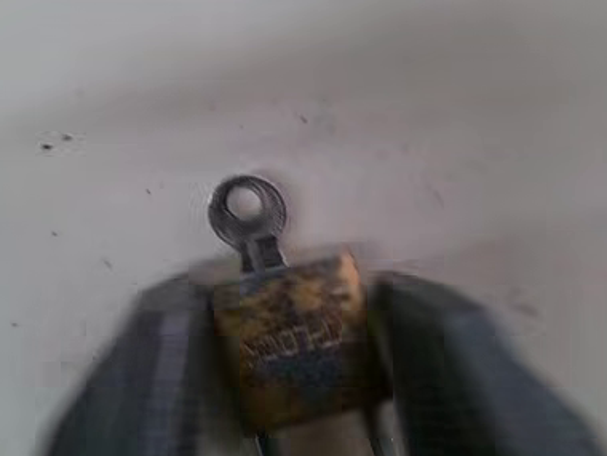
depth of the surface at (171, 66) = 10.6 centimeters
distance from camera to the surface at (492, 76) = 11.0 centimeters
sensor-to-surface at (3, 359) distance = 9.1 centimeters
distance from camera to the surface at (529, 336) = 10.0 centimeters
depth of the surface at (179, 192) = 10.1 centimeters
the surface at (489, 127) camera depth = 10.8 centimeters
